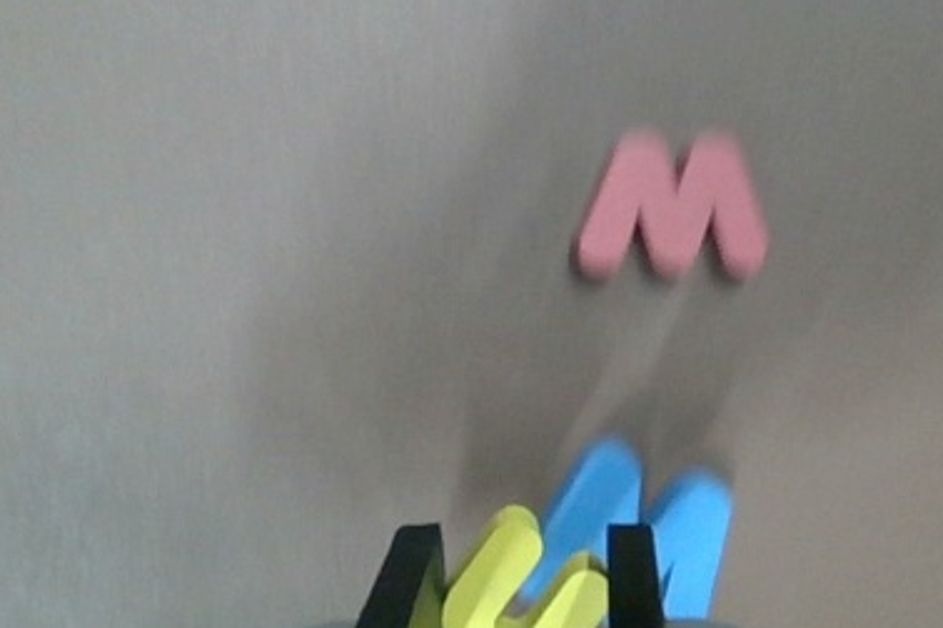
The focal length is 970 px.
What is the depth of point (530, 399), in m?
0.185
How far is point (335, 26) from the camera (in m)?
0.172
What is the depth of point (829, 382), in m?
0.197
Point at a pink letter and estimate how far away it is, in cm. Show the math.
Position in the image: (644, 198)
Opposite edges: (592, 204), (757, 204)
Apparent span = 757 - 592 = 165 px
Actual span: about 3.2 cm
Depth = focal length * actual span / apparent span = 970 * 3.2 / 165 = 18.8 cm
